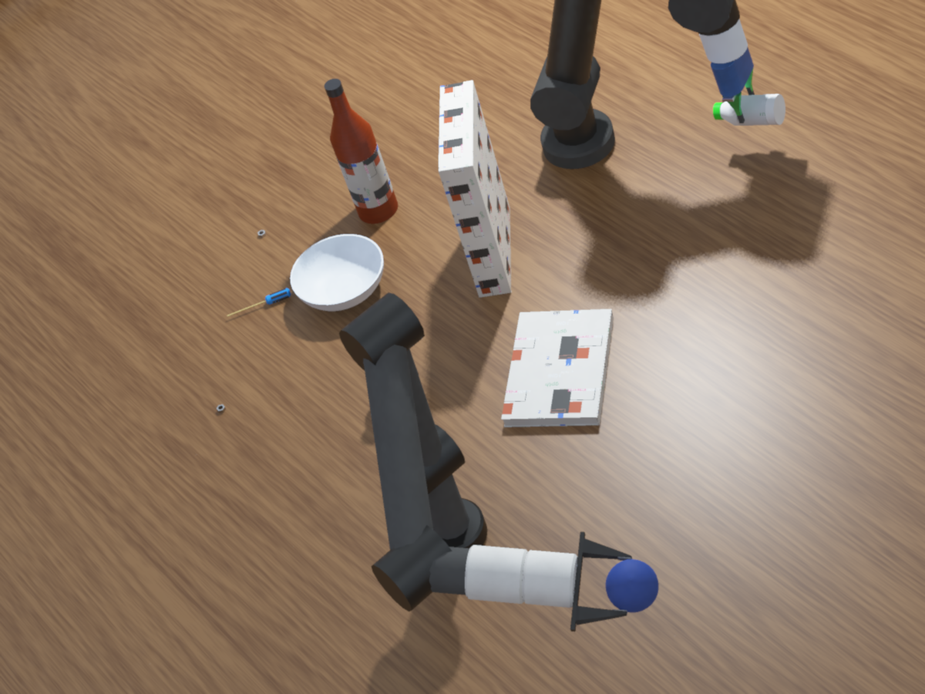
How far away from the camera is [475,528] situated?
269.9 cm

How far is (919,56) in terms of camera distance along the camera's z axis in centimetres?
321.1

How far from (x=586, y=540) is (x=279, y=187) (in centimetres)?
133.2

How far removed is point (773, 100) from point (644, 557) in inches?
34.01

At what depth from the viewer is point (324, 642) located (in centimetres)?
266.8

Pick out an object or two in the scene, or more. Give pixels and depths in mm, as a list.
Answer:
- box [475, 188]: 2874 mm
- ball [632, 585]: 2214 mm

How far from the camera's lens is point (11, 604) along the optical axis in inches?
112.29

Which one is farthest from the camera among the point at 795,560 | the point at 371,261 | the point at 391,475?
the point at 371,261

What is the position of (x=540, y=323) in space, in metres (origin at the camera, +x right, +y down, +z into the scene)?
(0.130, -0.039, 2.965)

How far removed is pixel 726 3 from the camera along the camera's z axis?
285.8cm

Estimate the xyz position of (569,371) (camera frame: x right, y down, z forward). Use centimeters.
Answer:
(17.2, 3.9, 288.2)

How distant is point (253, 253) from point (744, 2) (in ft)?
3.448

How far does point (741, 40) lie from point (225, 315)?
1.015 meters

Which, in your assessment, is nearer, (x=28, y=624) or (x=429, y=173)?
(x=28, y=624)

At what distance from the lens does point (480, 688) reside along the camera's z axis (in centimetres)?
255.4

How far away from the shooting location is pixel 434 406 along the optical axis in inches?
115.17

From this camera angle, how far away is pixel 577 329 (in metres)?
2.937

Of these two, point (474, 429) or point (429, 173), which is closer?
point (474, 429)
